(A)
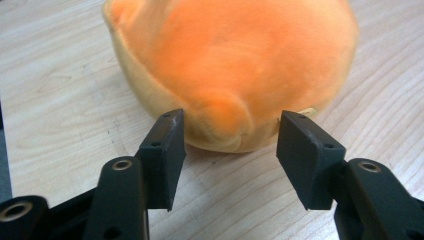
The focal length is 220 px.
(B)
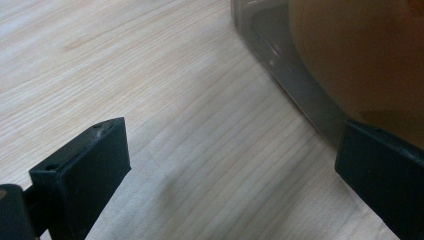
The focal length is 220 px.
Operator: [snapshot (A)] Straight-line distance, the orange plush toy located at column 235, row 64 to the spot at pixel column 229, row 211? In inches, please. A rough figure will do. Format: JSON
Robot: {"answer_in": 4}
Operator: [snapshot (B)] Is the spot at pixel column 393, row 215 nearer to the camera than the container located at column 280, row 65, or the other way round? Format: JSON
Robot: {"answer": "spot at pixel column 393, row 215"}
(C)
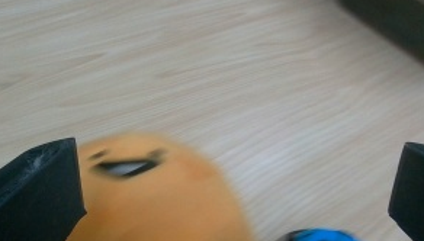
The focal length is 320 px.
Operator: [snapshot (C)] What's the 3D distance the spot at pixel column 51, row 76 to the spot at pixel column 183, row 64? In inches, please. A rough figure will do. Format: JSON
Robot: {"answer_in": 5}
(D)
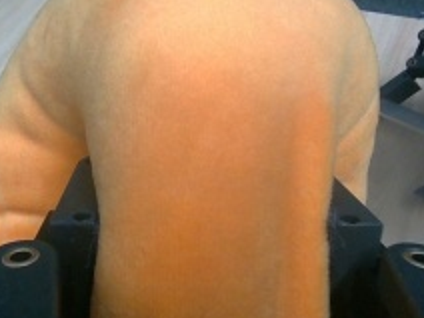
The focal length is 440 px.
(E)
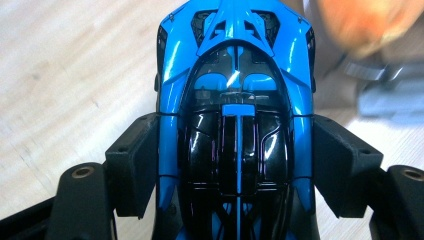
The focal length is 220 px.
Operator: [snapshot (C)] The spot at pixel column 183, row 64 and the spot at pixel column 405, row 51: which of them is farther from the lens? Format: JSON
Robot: {"answer": "spot at pixel column 405, row 51"}
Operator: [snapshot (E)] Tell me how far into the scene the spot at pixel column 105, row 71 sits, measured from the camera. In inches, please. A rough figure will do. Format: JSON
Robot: {"answer_in": 10}
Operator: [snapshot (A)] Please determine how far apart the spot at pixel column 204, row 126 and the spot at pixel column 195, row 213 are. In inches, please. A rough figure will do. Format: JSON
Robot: {"answer_in": 3}
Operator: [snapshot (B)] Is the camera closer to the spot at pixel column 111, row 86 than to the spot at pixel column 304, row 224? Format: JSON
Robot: {"answer": false}
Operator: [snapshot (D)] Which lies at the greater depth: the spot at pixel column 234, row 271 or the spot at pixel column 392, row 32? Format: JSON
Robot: {"answer": "spot at pixel column 392, row 32"}
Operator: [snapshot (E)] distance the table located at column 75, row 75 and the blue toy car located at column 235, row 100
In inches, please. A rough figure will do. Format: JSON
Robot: {"answer_in": 10}
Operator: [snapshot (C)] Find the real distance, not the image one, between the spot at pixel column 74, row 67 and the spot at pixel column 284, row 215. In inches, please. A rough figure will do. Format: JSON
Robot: {"answer_in": 9}
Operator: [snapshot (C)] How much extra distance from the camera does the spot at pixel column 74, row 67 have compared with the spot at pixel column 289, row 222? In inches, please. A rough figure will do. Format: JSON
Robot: {"answer_in": 3}
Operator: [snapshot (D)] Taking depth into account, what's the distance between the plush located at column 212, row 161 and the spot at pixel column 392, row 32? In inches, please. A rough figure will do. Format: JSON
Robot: {"answer_in": 16}
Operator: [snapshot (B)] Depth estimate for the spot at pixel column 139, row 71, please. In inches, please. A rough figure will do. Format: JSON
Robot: {"answer_in": 6}
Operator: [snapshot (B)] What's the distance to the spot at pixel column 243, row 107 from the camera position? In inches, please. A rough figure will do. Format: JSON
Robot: {"answer_in": 5}
